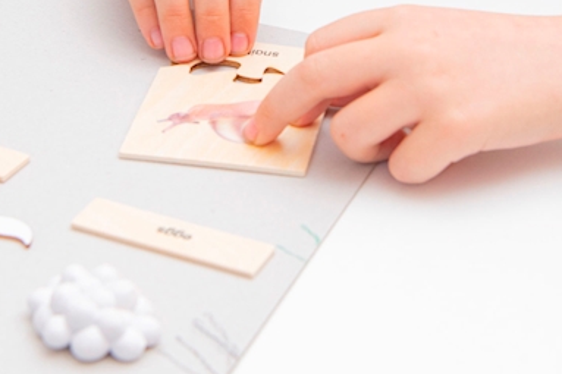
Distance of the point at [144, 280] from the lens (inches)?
20.2 in from the camera.
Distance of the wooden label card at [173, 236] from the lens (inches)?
20.9 in from the camera.
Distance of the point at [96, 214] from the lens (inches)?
21.2 in from the camera.
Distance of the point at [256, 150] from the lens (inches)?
22.9 in from the camera.
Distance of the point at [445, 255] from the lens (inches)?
21.0 in from the camera.
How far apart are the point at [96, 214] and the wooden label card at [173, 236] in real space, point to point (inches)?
Around 1.2 in.
